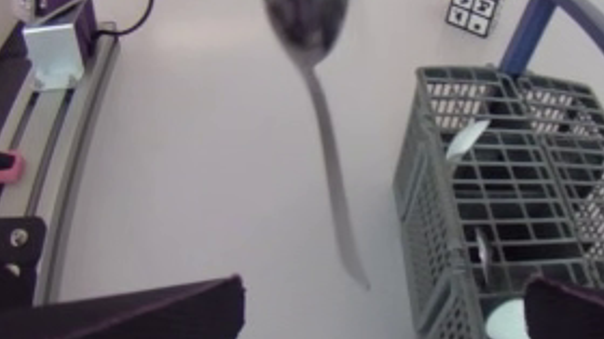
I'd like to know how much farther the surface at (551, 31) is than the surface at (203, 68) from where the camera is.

10.5 cm

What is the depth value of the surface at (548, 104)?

31.7 cm

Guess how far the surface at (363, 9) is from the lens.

62.4 cm

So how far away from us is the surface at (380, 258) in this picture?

37.4 cm

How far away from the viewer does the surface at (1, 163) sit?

35.1 cm

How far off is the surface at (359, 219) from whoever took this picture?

39.8 cm

